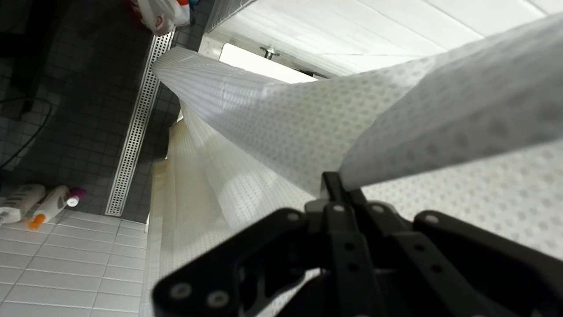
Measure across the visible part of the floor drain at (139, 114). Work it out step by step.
Actual size ≈ 84.2 cm
Opposite edges: (111, 215), (163, 35)
Size in the image = √((163 - 111)² + (215 - 35)²) = 187 px
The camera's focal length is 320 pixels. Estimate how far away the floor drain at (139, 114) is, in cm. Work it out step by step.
Depth = focal length × actual size / size in the image = 320 × 84.2 / 187 = 144.1 cm
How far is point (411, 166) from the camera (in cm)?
13.0
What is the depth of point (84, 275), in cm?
112.5
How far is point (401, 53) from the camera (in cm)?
48.7
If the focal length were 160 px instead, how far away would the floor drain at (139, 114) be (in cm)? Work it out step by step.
Depth = focal length × actual size / size in the image = 160 × 84.2 / 187 = 72.0 cm
